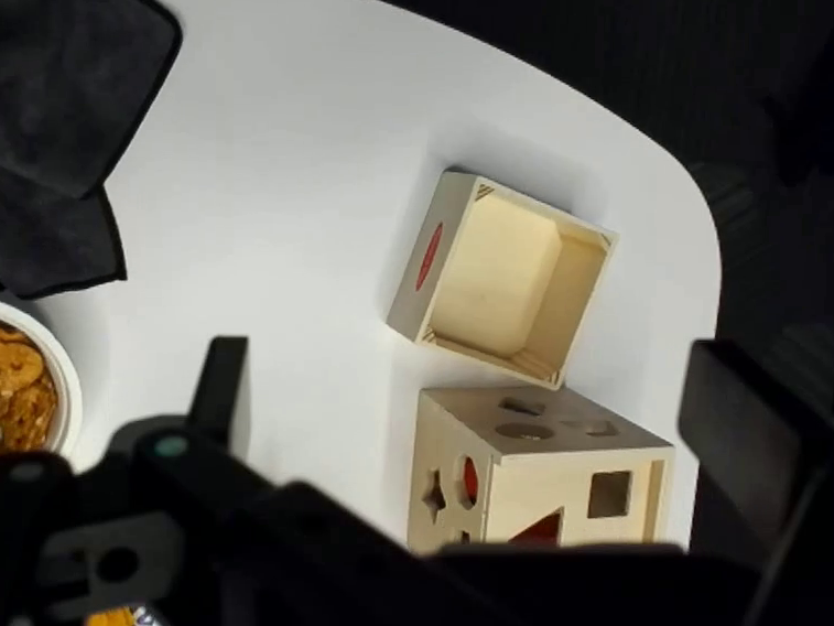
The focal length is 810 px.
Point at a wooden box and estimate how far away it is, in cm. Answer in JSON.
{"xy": [507, 261], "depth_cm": 66.7}
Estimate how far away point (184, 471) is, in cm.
10.9
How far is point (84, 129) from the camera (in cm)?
55.2
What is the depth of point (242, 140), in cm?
59.5
